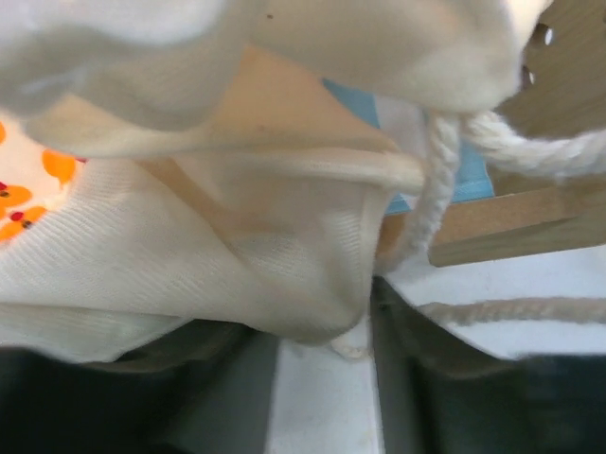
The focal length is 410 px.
> Is the spot at 538,371 nearer the camera than the spot at 403,77 is? (Y/N)
Y
> dist the spot at 538,371 to the spot at 568,191? In inches, please. Leave out the unit.
5.8
> How far is the spot at 39,401 from me, looking through this camera? In inches, please. Leave out the unit.
1.5
> Tell me the distance from the viewpoint to the spot at 568,191. In inches, please. Leave out the unit.
5.9
> Give me the depth of the spot at 358,194. In inches, please. Leave out the unit.
3.6
> Let me know the depth of the spot at 353,145. In inches, please. Leave out the unit.
3.5
> What is the true 3D distance from the spot at 39,401 to the spot at 403,77? In inches, please. Leave out the unit.
2.5
